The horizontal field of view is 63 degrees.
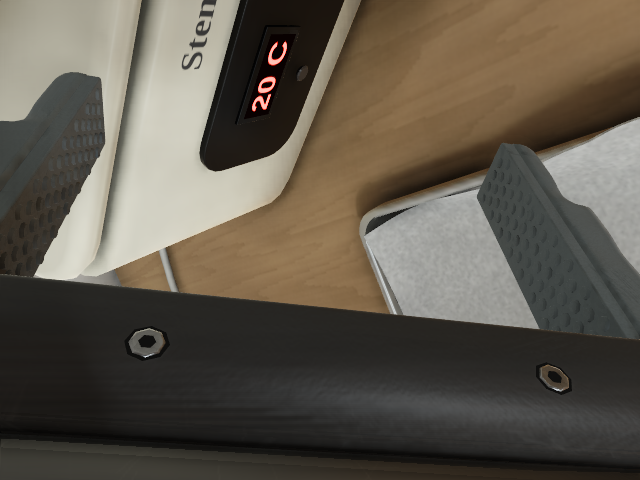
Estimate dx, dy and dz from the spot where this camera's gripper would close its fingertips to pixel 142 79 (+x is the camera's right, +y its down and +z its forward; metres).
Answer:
(-0.060, -0.029, 0.037)

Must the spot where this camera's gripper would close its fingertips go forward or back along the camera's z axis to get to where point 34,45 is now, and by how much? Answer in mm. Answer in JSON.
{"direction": "forward", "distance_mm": 36}

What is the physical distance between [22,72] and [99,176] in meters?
0.047

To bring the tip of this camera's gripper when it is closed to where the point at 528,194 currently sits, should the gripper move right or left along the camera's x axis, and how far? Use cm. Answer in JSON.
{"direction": "right", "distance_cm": 5.7}

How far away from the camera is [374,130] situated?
11.49 inches

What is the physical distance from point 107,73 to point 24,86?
0.153 feet

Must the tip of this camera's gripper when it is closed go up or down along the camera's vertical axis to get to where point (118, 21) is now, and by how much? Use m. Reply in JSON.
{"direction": "up", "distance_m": 0.041}

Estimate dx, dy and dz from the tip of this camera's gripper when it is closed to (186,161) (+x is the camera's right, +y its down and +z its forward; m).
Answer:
(-0.056, -0.007, 0.083)

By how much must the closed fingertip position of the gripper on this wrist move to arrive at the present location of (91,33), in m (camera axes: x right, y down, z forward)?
(-0.069, -0.038, 0.017)

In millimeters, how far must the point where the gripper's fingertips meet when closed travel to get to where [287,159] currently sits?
163

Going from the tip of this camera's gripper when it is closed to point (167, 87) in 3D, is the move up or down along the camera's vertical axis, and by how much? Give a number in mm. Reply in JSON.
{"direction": "up", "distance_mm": 29}

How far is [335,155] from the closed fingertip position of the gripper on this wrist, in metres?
0.163

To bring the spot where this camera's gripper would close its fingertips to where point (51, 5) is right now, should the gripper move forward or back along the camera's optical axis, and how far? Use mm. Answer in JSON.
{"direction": "forward", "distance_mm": 24}

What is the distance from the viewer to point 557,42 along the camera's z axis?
23.0 cm

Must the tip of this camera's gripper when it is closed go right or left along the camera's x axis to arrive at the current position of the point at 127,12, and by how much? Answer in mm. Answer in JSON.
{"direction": "left", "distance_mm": 57}

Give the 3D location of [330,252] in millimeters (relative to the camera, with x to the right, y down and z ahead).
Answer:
(7, 8, 336)

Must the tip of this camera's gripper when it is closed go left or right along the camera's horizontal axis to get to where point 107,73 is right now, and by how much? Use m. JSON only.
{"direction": "left", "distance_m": 0.067}

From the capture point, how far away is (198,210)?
266mm

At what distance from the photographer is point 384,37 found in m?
0.272

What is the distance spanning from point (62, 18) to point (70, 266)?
0.333 feet
